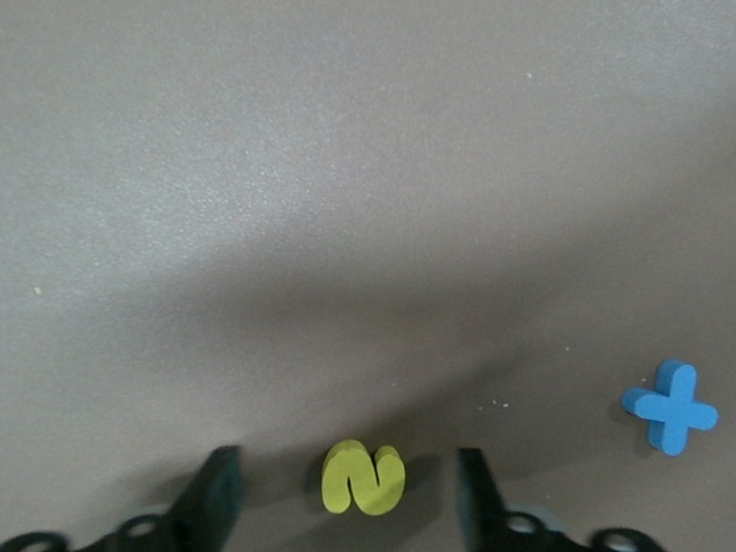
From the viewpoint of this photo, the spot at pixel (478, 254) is 15.8 cm away.
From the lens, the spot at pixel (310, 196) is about 15.1 cm away.
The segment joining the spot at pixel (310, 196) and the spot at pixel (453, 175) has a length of 4.4 cm.
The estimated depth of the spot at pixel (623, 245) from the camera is 16.4 cm.
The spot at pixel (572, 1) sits 15.8 cm from the camera.
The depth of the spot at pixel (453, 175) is 15.6 cm.
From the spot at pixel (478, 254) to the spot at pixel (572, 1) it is 8.5 cm.
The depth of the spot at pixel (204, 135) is 14.6 cm.
